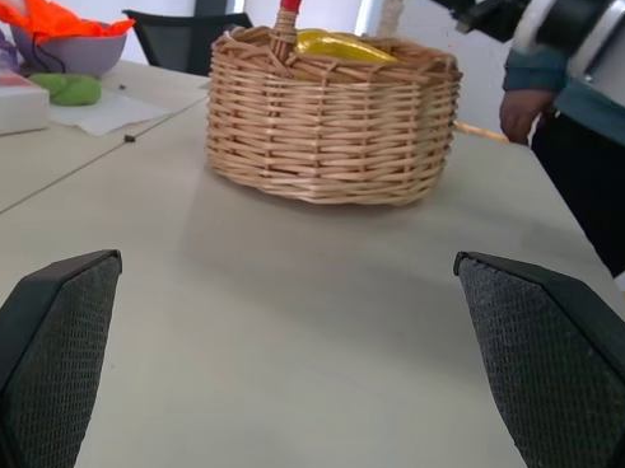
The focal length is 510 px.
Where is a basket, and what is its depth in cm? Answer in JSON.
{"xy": [329, 115], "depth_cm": 33.0}
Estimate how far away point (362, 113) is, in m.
0.328
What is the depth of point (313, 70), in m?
0.324
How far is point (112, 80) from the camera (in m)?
0.636
